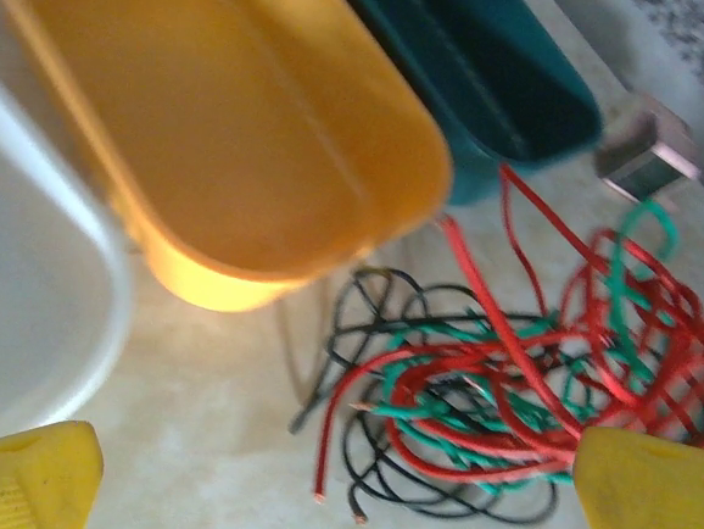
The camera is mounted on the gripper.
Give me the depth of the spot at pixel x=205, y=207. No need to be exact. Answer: 25 centimeters
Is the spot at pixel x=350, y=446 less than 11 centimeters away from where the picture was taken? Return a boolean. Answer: false
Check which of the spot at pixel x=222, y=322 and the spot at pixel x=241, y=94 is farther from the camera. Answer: the spot at pixel x=241, y=94
